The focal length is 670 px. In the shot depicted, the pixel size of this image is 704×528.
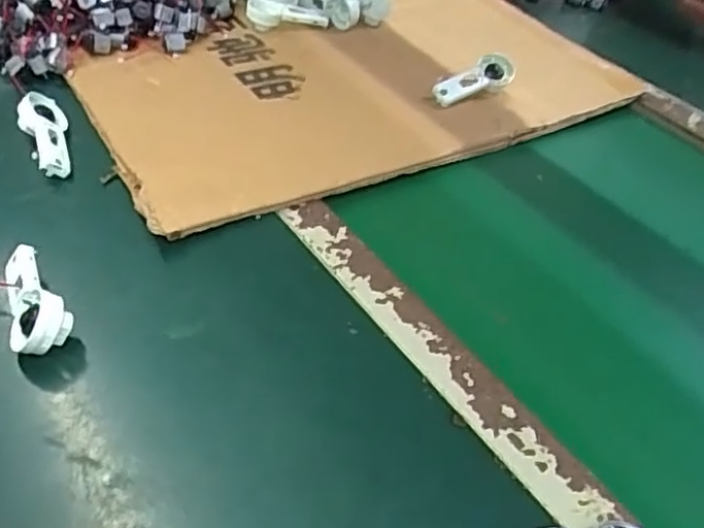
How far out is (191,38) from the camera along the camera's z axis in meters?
0.714

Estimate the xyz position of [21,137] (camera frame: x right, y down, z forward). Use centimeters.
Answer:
(-28.8, -11.0, 59.3)

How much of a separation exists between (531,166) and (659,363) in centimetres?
24.2

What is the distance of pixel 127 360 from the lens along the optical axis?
16.88 inches

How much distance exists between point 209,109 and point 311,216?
0.184 m

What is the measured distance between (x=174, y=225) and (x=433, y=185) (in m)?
0.233

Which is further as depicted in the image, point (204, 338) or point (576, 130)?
point (576, 130)

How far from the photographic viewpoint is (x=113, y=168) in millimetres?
566

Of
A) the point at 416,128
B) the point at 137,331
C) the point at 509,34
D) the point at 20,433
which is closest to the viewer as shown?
the point at 20,433

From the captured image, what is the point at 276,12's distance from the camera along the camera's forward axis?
0.783 metres

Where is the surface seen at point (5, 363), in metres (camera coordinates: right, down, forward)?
(-0.211, 0.061, 0.415)

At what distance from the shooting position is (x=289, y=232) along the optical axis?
53.3cm

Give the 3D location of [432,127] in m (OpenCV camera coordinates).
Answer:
(0.075, -0.128, 0.629)

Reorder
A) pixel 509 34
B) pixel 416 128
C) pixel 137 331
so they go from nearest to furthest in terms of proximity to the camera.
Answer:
1. pixel 137 331
2. pixel 416 128
3. pixel 509 34

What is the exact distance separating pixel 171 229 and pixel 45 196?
0.126m

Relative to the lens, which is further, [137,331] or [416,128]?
[416,128]

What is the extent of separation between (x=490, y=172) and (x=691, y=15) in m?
0.463

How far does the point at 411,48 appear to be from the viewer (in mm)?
772

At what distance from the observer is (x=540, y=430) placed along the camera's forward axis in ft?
1.357

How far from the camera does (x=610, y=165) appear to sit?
70.5 centimetres

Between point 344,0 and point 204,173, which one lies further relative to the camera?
point 344,0

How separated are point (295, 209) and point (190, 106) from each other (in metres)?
0.190

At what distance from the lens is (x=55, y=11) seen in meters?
0.688
